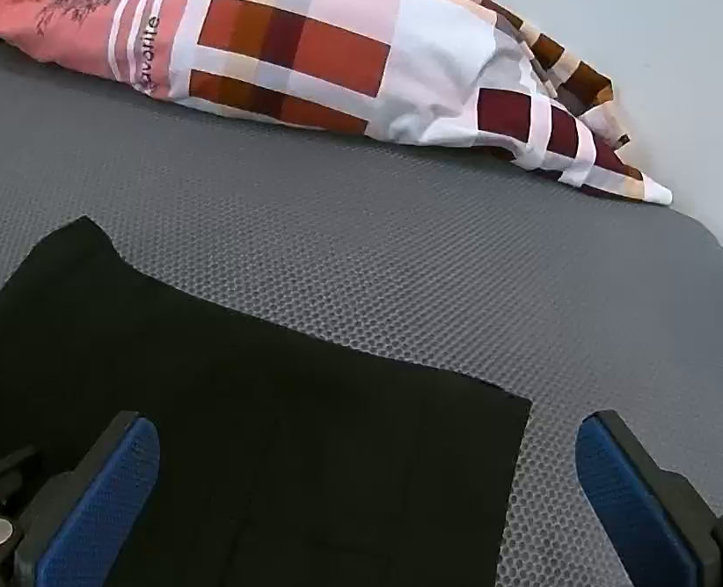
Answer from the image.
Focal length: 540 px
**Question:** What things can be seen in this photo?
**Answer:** Black cloth, patterned fabric, a grey textured surface, a pale wall and two blue gripper pads.

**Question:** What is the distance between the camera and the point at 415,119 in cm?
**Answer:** 45.7 centimetres

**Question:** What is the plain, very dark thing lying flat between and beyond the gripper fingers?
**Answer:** It is a piece of black fabric, possibly a garment.

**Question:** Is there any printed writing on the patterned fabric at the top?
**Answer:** Yes, there is.

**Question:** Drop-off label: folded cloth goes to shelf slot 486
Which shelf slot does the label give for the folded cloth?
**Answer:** The label gives shelf slot 486.

